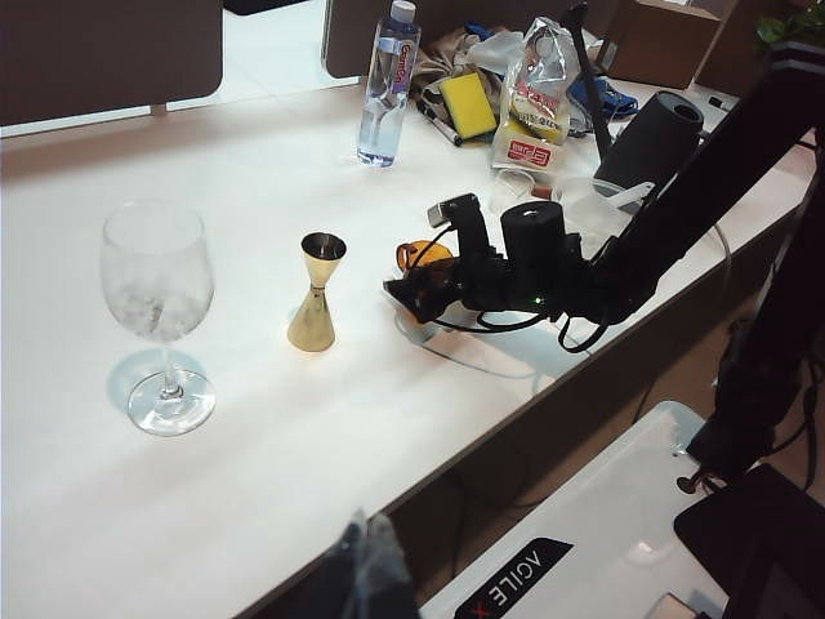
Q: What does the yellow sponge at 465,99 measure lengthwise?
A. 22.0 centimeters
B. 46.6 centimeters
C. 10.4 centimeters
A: C
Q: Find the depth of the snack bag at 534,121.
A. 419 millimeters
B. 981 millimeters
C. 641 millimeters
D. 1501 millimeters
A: B
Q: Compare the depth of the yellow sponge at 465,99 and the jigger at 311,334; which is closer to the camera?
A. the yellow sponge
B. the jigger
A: B
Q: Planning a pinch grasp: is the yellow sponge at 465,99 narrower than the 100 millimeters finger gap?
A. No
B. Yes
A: B
